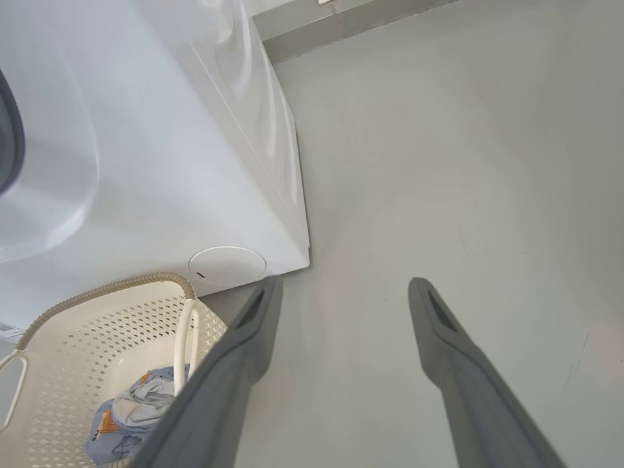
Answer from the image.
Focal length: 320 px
basket pixel = <81, 338>
white machine pixel = <166, 129>
closest between the point at <448, 25> and the point at <452, 348> = point at <452, 348>
the point at <109, 116> camera range (millimeters) = 268
